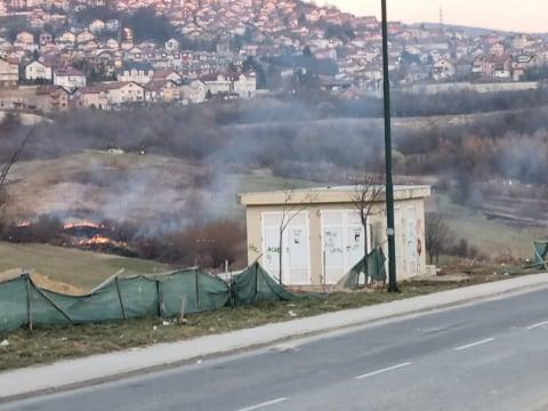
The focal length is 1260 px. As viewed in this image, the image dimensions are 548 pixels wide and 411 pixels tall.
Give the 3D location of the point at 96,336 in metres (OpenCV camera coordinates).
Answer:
(-3.19, 2.35, 22.63)

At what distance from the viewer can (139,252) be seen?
227 feet

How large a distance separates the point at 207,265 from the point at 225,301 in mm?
33721

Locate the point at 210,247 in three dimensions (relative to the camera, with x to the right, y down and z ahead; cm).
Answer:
(-330, 217, 6550)

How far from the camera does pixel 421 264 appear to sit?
43812 millimetres

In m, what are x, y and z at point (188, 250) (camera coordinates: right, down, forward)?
(-4.55, 2.41, 67.25)

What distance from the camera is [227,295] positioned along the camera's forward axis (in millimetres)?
28422

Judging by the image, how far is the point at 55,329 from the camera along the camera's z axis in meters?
23.1

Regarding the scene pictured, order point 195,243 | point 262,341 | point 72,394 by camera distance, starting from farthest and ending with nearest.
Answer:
point 195,243, point 262,341, point 72,394

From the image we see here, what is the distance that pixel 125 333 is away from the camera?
23016 mm

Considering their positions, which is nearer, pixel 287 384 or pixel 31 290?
pixel 287 384

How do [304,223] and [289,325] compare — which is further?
[304,223]

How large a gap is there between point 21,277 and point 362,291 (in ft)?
40.4

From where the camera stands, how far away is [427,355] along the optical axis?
20.1 m

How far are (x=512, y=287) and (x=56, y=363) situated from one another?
17.7m

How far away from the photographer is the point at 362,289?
3428 centimetres

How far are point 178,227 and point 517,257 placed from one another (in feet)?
70.5

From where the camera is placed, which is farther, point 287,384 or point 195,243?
point 195,243

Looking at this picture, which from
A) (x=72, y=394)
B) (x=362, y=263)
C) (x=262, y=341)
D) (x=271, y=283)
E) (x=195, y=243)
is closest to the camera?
(x=72, y=394)

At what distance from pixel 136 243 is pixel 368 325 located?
154 feet

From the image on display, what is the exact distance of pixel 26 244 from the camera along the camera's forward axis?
7119 cm

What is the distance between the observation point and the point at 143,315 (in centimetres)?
2558

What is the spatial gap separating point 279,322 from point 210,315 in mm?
1580
